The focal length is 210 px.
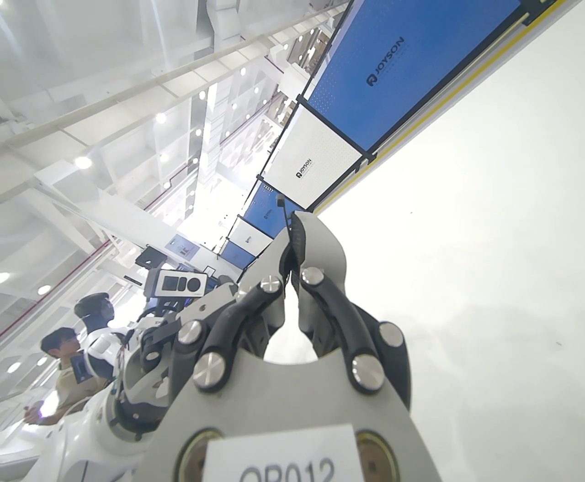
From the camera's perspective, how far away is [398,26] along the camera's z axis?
4.580 ft

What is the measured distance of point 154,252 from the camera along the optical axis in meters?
3.321

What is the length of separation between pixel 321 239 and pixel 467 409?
0.141 meters

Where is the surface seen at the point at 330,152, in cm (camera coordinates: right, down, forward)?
(24.8, -77.7, 214.8)

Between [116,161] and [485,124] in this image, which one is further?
[116,161]

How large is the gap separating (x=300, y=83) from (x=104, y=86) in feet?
12.692

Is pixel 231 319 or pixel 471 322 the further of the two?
pixel 471 322

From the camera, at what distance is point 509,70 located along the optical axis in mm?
280

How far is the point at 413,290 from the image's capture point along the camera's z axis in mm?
208

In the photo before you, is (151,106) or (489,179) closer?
(489,179)

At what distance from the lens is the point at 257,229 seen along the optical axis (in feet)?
10.606

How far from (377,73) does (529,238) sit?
1.927m

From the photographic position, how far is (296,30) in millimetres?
4952

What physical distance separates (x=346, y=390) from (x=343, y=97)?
6.930 ft

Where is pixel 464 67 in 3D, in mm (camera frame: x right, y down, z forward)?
(1116, -1126, 1443)

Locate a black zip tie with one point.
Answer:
(280, 200)

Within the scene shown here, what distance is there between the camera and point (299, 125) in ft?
6.752

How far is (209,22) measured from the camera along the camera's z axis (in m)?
3.681
